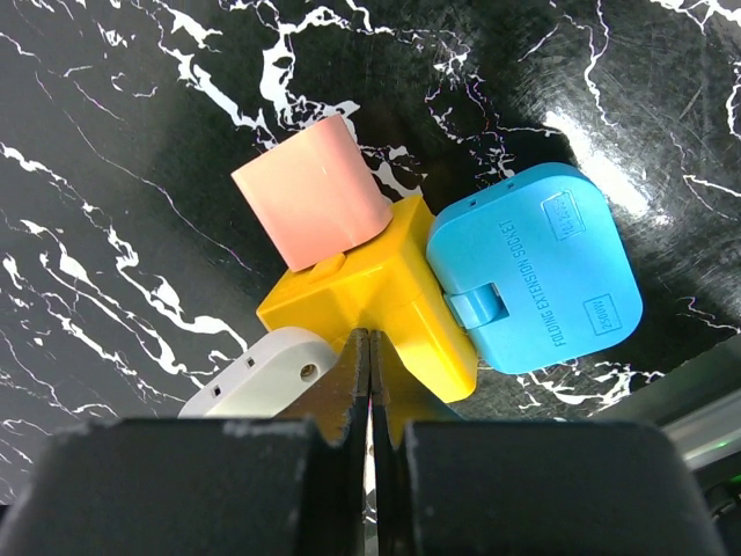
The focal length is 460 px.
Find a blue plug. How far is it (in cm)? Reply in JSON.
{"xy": [534, 284], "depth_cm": 14.3}
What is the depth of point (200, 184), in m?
0.212
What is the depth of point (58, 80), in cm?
20.5
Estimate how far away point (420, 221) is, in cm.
16.1
